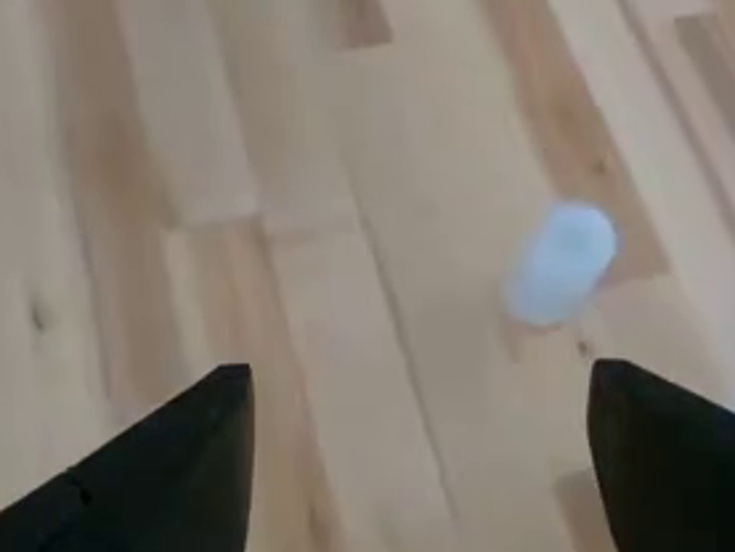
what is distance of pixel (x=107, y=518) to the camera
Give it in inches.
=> 2.6
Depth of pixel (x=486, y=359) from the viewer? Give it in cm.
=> 37.3
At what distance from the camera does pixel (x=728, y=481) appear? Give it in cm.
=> 7.6
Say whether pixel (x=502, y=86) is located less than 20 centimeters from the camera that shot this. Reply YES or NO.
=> NO
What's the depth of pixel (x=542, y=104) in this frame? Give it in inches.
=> 17.0
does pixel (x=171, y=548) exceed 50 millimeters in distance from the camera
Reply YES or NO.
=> YES
